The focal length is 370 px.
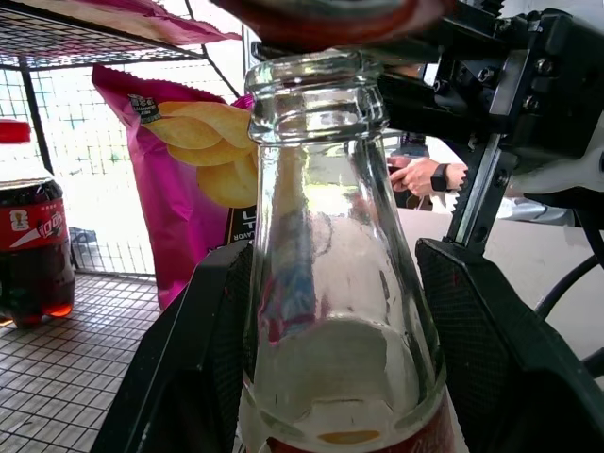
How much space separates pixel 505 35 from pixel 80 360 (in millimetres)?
307

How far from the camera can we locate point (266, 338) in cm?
7.7

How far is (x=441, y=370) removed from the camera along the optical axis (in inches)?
3.16

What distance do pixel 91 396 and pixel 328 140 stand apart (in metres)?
0.237

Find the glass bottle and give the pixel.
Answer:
(330,275)

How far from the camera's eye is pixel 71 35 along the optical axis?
0.223 m

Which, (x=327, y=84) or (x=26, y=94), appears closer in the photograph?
(x=327, y=84)

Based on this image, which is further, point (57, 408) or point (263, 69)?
point (57, 408)

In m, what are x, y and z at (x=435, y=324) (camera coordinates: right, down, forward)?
(0.031, 0.022, 0.086)

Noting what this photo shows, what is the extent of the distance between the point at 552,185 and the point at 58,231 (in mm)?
326

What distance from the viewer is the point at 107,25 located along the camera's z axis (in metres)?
0.204

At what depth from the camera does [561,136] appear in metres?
0.116

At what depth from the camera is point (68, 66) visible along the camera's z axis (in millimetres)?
325

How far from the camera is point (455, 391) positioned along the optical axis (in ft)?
0.260

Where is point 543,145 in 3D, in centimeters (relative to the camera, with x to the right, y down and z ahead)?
(7.7, -2.6, 11.6)

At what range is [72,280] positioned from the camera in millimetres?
319

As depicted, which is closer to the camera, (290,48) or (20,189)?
(290,48)

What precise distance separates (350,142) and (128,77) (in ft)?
0.609
